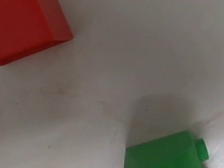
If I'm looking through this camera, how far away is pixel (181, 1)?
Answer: 12.4 centimetres
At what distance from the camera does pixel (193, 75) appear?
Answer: 12.8 centimetres
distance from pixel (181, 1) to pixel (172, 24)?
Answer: 1.0 centimetres
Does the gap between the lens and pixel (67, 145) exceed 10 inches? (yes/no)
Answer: no
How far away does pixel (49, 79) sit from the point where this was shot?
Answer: 13.3 centimetres
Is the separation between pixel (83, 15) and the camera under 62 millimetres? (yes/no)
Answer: no
